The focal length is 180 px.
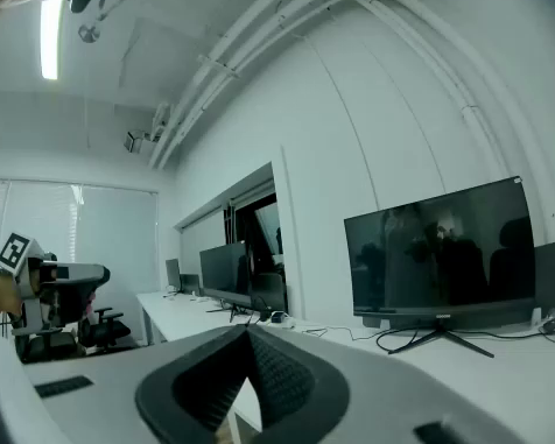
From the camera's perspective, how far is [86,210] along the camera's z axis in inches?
64.44

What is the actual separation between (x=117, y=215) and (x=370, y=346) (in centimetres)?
314.1

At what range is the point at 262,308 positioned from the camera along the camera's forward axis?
1030mm

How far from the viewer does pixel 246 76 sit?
1569 mm

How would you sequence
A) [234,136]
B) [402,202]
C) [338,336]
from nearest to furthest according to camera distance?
[338,336], [402,202], [234,136]

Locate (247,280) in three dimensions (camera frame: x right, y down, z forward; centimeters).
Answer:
(-15.7, 31.7, 90.8)

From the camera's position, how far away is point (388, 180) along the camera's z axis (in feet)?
2.55

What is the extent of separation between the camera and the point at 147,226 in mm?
2306

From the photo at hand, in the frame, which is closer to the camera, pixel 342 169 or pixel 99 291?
pixel 342 169

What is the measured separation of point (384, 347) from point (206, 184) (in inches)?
79.40

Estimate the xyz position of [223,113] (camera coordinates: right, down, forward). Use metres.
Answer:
(-0.581, -1.269, 1.814)

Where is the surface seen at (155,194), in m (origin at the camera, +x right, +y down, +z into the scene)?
(-2.011, -0.515, 2.498)

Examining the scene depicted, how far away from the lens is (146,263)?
7.133 feet

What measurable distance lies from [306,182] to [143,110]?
3202 mm

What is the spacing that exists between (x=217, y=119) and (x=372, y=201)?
1.93m

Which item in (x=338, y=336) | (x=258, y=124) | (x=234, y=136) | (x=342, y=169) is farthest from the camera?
(x=234, y=136)

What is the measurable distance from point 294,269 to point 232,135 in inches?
54.98

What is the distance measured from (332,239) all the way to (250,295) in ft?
1.76

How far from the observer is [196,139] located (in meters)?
2.24

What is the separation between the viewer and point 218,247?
44.66 inches

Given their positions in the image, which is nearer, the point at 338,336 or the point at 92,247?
the point at 338,336

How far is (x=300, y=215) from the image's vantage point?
1068mm

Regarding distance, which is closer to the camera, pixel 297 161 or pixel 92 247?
pixel 297 161
